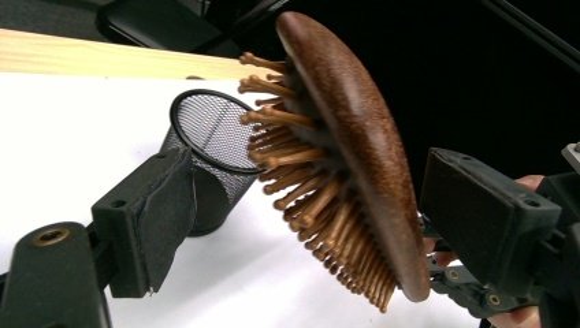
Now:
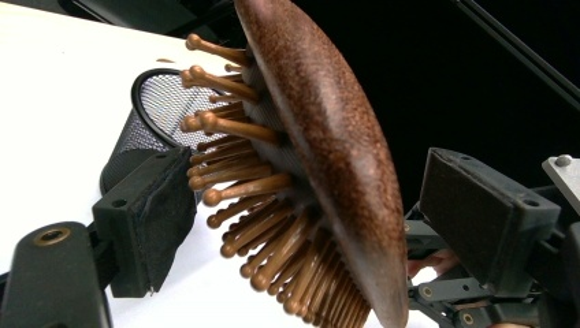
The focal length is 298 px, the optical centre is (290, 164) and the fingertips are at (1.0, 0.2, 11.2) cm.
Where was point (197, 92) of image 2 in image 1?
[227, 108]
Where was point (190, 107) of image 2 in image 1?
[221, 122]
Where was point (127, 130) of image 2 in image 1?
[165, 146]
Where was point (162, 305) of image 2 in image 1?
[192, 307]
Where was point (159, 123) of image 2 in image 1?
[193, 139]
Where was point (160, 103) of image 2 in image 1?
[194, 120]
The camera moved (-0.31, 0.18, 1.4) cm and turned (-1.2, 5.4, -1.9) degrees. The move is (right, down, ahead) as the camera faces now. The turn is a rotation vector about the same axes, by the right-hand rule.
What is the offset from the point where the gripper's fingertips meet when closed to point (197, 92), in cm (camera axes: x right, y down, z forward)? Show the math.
Match in image 1: (227, 108)
Lens distortion: small
Without the rotation = (227, 108) rotated by (1.2, -5.4, 1.9) degrees = (199, 97)
Parallax in y = 97 - 92 = 5 px, too small to triangulate
Depth: about 24.4 cm
Right of the camera = (x - centre x) * depth / focal length = (197 - 290) * 24.4 / 298 = -7.6 cm
Down from the camera = (y - centre y) * depth / focal length = (92 - 164) * 24.4 / 298 = -5.9 cm
From the fingertips = (right, down, depth) - fingertips = (-7.6, -5.9, 24.4) - (1.0, 0.2, 11.2) = (-8.6, -6.1, 13.2) cm
Between the fingers? no
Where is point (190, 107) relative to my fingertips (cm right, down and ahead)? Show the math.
Match in image 1: (221, 122)
Lens distortion: small
Without the rotation = (221, 122) rotated by (1.2, -5.4, 1.9) degrees = (192, 112)
Parallax in y = 112 - 107 = 5 px, too small to triangulate
Depth: about 25.3 cm
Right of the camera = (x - centre x) * depth / focal length = (190 - 290) * 25.3 / 298 = -8.5 cm
Down from the camera = (y - centre y) * depth / focal length = (107 - 164) * 25.3 / 298 = -4.8 cm
From the fingertips = (right, down, depth) - fingertips = (-8.5, -4.8, 25.3) - (1.0, 0.2, 11.2) = (-9.5, -5.0, 14.1) cm
Between the fingers? no
